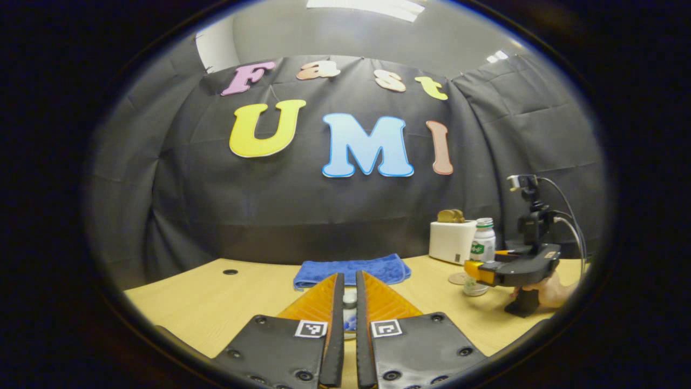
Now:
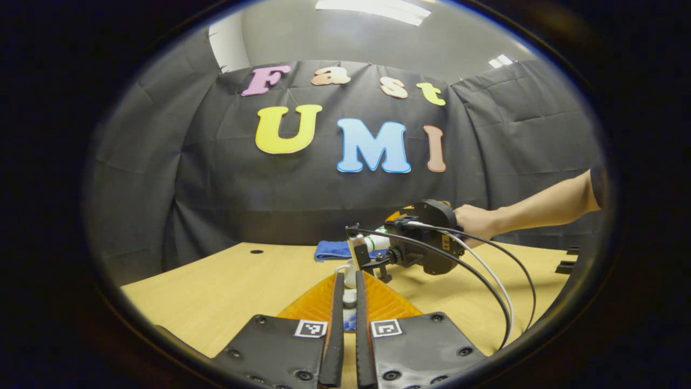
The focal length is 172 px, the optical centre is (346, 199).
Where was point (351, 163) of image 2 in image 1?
[339, 167]
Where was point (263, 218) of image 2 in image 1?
[239, 233]
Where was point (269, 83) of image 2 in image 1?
[250, 80]
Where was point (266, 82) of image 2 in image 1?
[248, 79]
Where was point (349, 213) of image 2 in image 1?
[338, 228]
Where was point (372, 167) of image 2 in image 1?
[366, 171]
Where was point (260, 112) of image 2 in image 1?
[237, 111]
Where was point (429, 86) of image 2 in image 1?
[429, 80]
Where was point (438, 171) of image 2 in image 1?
[445, 173]
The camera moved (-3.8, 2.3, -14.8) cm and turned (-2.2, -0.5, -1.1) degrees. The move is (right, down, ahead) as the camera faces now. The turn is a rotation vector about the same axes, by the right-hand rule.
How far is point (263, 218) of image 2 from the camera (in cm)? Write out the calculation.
Match in image 1: (239, 233)
Lens distortion: too large to triangulate
Depth by eye ~ 72.9 cm
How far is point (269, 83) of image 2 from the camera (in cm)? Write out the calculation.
Match in image 1: (250, 80)
Lens distortion: too large to triangulate
Depth by eye ~ 76.2 cm
